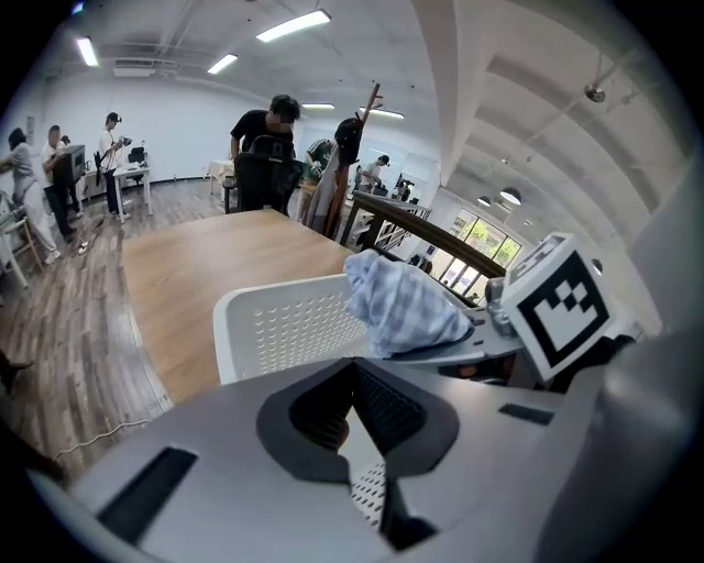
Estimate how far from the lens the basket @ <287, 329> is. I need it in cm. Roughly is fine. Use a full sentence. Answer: Measured from the camera, the basket @ <287, 329> is 20 cm away.
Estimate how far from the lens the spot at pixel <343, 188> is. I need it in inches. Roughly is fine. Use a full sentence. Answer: The spot at pixel <343, 188> sits 41 in from the camera.
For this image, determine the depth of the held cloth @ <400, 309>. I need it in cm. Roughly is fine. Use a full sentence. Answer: The camera sees the held cloth @ <400, 309> at a depth of 13 cm.
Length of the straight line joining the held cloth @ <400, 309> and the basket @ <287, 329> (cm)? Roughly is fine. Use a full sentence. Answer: Going straight from the held cloth @ <400, 309> to the basket @ <287, 329> covers 15 cm.
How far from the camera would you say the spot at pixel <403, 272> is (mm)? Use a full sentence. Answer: The spot at pixel <403, 272> is at a depth of 137 mm.
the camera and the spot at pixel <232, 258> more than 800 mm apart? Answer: No.
